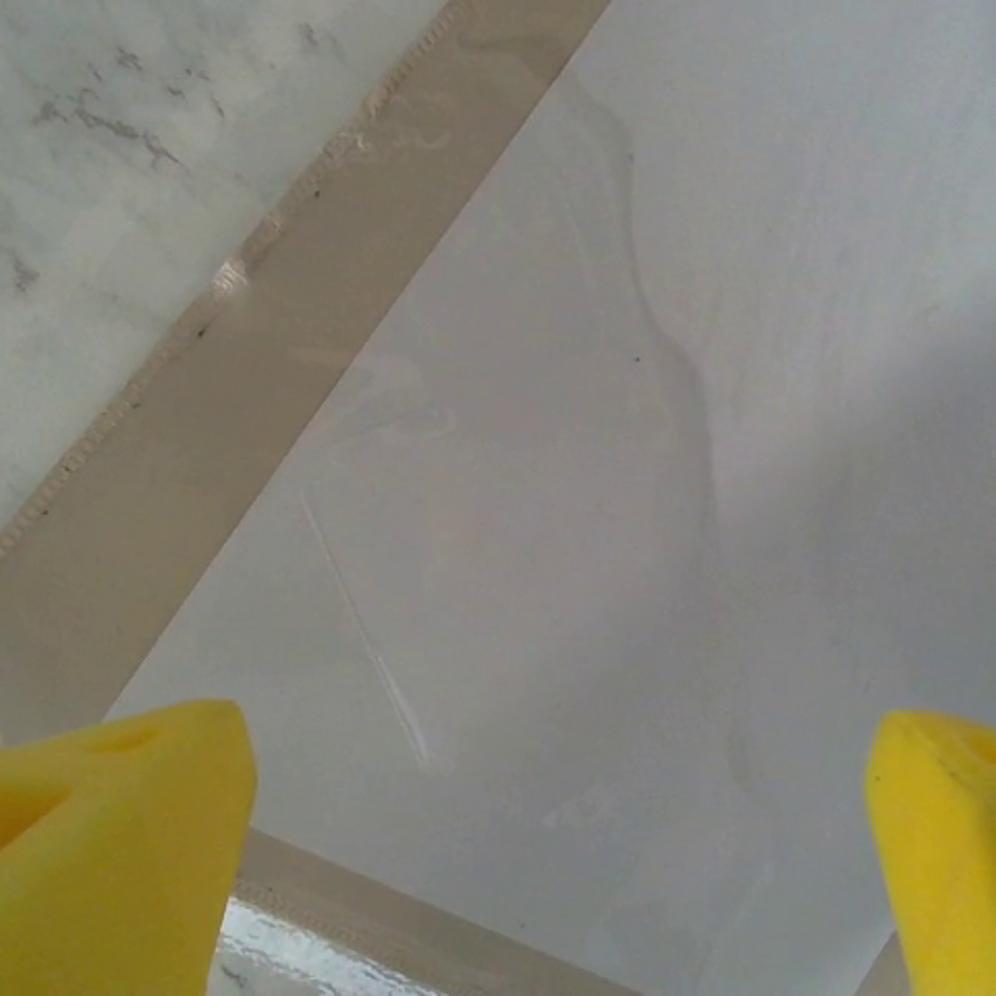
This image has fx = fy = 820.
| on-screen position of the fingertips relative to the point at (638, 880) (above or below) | above |
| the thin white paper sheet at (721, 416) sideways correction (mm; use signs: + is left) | -35 |
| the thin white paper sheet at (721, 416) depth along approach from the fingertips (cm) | 10.3 |
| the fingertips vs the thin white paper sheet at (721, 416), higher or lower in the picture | lower |
